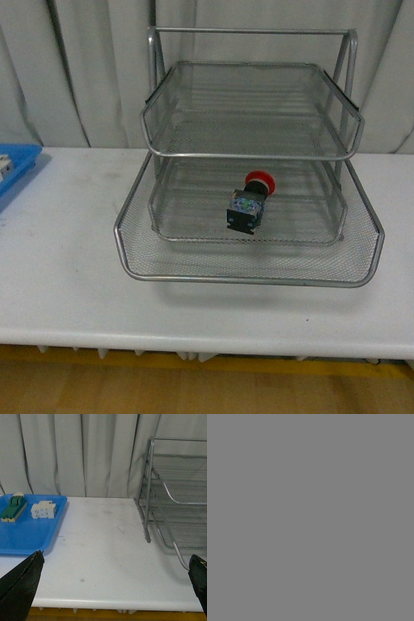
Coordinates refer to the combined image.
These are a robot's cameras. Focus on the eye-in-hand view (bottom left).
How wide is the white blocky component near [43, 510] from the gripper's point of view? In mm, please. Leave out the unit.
81
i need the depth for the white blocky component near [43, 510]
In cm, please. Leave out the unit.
58.8
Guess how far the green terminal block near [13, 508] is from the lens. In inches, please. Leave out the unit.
24.0
